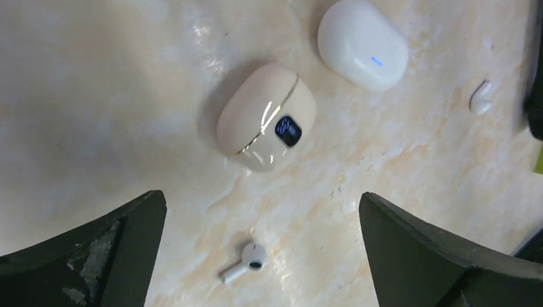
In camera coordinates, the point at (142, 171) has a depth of 160 millimeters.
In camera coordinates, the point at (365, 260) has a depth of 282 millimeters.
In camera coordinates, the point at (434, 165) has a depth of 299 millimeters.
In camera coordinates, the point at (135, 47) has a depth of 144 millimeters.
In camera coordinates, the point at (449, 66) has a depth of 270 millimeters.
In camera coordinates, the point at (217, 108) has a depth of 172 millimeters.
